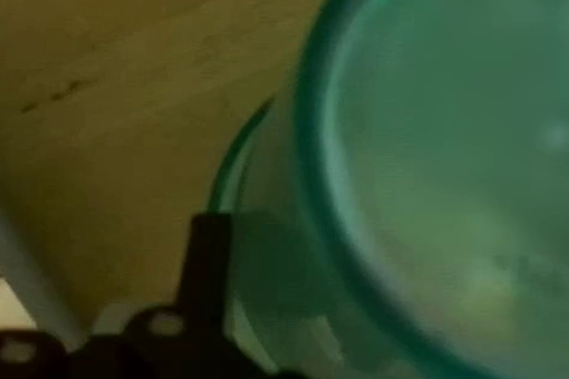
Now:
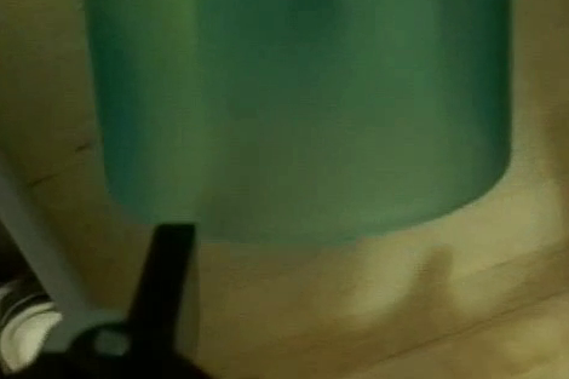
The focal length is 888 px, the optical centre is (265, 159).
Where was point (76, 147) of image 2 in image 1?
[24, 107]
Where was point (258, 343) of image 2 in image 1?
hidden
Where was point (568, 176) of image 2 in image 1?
hidden
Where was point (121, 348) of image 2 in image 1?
on the gripper
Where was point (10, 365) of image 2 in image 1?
out of view
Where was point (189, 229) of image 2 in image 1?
on the gripper
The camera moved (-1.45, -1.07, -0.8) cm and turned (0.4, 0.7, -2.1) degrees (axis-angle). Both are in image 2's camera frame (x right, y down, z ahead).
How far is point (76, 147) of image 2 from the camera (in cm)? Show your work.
Match in image 1: (24, 107)
Lens distortion: small
With the camera's turn undone = (24, 107) rotated by (-0.4, -0.7, 2.1) degrees = (14, 104)
Disparity in x = 14 - 76 = -62 px
Pixels from centre = 14 - 265 = -251 px
Depth = (focal length × move right - pixels from centre × move ahead) / disparity = (888 × (-1.45) - (-251) × (-0.8)) / (-62) = (-1287.6 - 200.8) / (-62) = -1488.4 / (-62) = 24.0 cm
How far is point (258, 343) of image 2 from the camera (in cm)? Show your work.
Match in image 1: hidden, so can't triangulate
Depth by eye ≈ 27.9 cm
